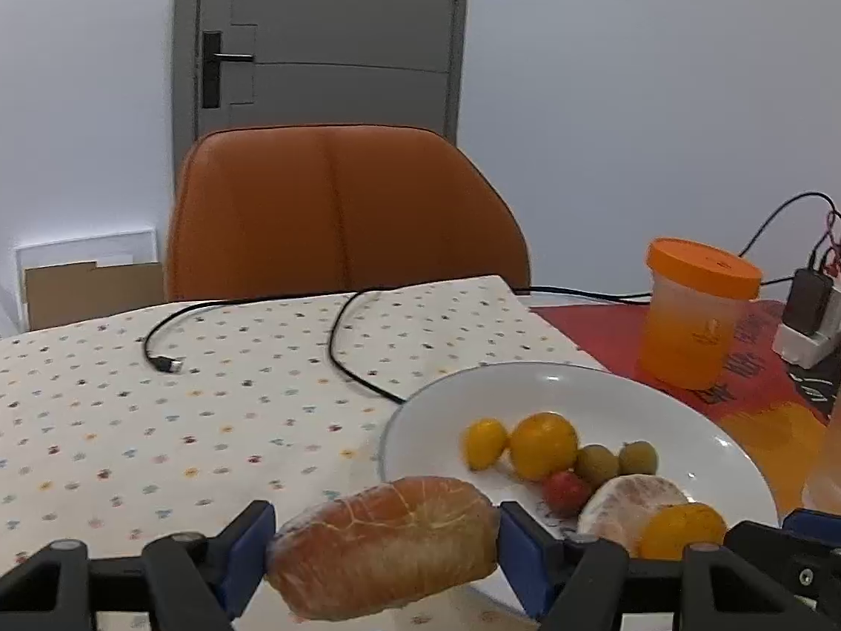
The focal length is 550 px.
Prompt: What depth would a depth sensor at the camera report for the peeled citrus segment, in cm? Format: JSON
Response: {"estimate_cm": 13.0}

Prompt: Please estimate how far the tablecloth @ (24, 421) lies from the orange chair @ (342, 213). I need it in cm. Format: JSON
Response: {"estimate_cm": 45.7}

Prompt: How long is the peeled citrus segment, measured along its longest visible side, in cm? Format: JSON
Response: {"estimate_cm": 6.1}

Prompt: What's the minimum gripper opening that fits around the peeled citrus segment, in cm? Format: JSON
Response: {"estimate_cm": 3.2}

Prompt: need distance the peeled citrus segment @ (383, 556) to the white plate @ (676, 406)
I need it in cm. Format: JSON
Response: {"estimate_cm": 25.1}

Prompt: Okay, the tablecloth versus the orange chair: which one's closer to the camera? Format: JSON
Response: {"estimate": "tablecloth"}

